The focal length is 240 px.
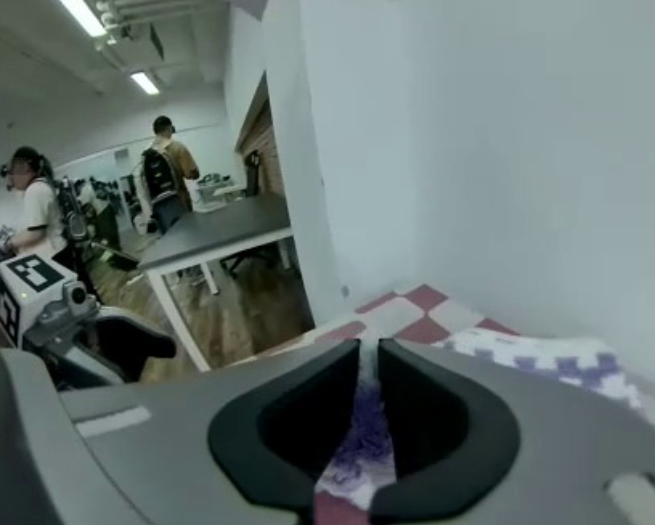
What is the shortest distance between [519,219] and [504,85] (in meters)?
0.186

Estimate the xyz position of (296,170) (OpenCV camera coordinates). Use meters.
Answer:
(-0.081, -0.219, 0.561)

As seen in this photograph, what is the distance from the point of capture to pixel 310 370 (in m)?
0.086

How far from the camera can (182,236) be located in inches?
48.70

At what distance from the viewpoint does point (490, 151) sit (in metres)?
0.269

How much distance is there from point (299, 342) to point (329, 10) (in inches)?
22.06

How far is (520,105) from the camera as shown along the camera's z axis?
0.201 m

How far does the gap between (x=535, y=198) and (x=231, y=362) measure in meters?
1.615

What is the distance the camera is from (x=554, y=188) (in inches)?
8.10

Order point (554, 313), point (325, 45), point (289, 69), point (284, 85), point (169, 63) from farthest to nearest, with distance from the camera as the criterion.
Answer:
point (169, 63)
point (284, 85)
point (289, 69)
point (325, 45)
point (554, 313)

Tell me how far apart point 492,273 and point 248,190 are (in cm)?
247.7

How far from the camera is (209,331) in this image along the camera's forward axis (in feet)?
5.699

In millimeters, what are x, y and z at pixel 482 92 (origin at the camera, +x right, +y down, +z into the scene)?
(212, -235, 240)

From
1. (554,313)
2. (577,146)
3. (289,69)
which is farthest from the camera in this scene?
(289,69)

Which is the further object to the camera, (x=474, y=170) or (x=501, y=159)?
(x=474, y=170)

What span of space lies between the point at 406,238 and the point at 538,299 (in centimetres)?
29.4

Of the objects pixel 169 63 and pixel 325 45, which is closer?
pixel 325 45

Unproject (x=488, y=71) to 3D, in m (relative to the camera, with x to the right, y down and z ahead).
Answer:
(0.212, -0.255, 0.216)

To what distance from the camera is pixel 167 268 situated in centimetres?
97.4

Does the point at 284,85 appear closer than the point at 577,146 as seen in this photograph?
No

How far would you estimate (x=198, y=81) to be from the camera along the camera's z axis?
12.951ft

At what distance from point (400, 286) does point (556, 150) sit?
1.391ft

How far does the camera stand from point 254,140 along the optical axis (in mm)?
2397
